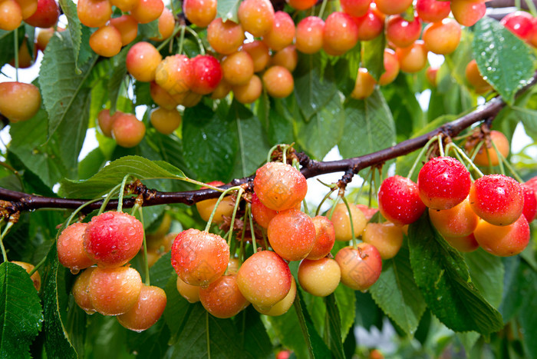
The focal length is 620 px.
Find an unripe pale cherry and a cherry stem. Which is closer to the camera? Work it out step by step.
Unripe pale cherry: at (264, 279), depth ≈ 22.3 cm
Cherry stem: at (420, 155), depth ≈ 28.0 cm
Depths: 22.3 < 28.0
Closer: unripe pale cherry
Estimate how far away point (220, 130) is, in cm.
34.8
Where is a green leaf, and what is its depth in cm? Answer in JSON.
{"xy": [118, 174], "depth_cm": 25.2}
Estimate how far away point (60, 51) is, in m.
0.303
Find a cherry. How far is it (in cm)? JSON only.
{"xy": [199, 257], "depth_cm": 22.0}
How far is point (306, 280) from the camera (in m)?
0.252
